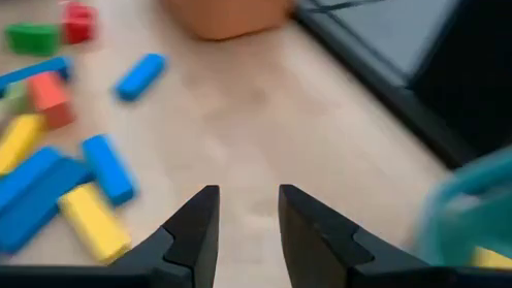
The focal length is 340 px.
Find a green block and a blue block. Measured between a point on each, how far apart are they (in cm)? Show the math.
Green block: at (32, 39), depth ≈ 42.2 cm
Blue block: at (142, 75), depth ≈ 38.8 cm
Gap across the image ≈ 15.7 cm
Depth gap = 42.2 - 38.8 = 3.4 cm
Distance = √(gap across the image² + depth gap²) = √(15.7² + 3.4²) = 16.1 cm
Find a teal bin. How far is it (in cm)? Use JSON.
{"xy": [484, 212], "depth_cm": 22.7}
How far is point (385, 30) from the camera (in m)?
1.763
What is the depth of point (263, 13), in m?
0.447
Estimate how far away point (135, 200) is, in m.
0.297
